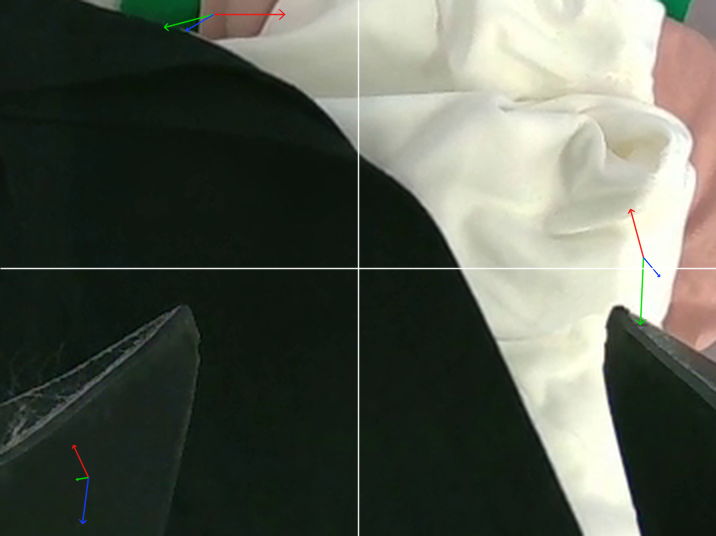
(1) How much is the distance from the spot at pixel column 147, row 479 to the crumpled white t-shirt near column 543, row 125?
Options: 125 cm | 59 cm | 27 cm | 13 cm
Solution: 13 cm
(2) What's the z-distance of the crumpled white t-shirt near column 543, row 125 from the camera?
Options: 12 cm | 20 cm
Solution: 20 cm
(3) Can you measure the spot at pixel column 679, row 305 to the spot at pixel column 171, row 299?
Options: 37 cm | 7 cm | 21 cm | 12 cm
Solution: 21 cm
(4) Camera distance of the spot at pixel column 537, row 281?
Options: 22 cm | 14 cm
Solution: 22 cm
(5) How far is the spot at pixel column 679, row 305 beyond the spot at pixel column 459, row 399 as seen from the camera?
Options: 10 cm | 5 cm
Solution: 10 cm
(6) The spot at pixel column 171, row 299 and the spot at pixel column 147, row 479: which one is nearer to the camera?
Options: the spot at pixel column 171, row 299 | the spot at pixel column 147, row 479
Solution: the spot at pixel column 147, row 479
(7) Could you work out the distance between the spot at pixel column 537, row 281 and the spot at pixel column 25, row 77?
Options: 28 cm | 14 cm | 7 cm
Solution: 14 cm
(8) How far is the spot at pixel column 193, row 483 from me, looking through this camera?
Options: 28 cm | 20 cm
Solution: 20 cm
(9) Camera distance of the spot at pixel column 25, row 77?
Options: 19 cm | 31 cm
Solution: 19 cm
